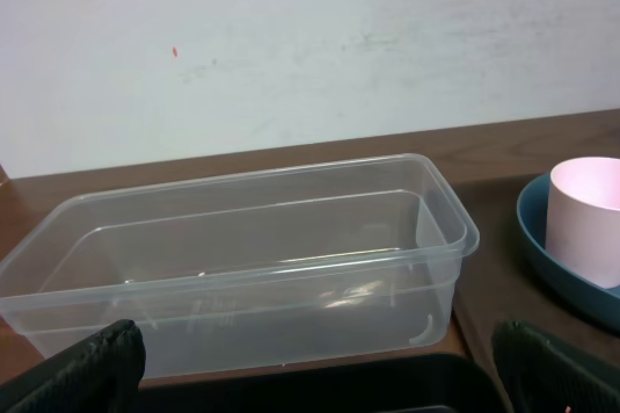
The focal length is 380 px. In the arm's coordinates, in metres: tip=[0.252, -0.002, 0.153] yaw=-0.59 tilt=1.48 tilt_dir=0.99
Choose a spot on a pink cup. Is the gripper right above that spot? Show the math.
Pink cup: at (615, 197)
Going straight down, the gripper lands: below the image
Gap right in the image ≈ 0.221 m
Gap up in the image ≈ 0.183 m
Image right, in the arm's axes = (cos(yaw), sin(yaw)) = (cos(-0.59), sin(-0.59)) = (0.831, -0.556)
Image up, in the arm's axes = (-sin(yaw), cos(yaw)) = (0.556, 0.831)
Move = gap right × image right + gap up × image up = 0.221 × (0.831, -0.556) + 0.183 × (0.556, 0.831) = (0.285, 0.029) m
Goal = tip + move = (0.252, -0.002) + (0.285, 0.029) = (0.537, 0.027) m
Length of the move = √(0.285² + 0.029²) = 0.286 m
Lined up (within 0.02 m)? 0.286 ≥ 0.02, so no
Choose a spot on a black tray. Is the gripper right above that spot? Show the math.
Black tray: at (430, 383)
Going straight down, the gripper lands: below the image
Gap right in the image ≈ 0.058 m
Gap up in the image ≈ 0.076 m
Image right, in the arm's axes = (cos(yaw), sin(yaw)) = (cos(-0.59), sin(-0.59)) = (0.831, -0.556)
Image up, in the arm's axes = (-sin(yaw), cos(yaw)) = (0.556, 0.831)
Move = gap right × image right + gap up × image up = 0.058 × (0.831, -0.556) + 0.076 × (0.556, 0.831) = (0.090, 0.031) m
Goal = tip + move = (0.252, -0.002) + (0.090, 0.031) = (0.342, 0.029) m
Length of the move = √(0.090² + 0.031²) = 0.095 m
Lined up (within 0.02 m)? 0.095 ≥ 0.02, so no
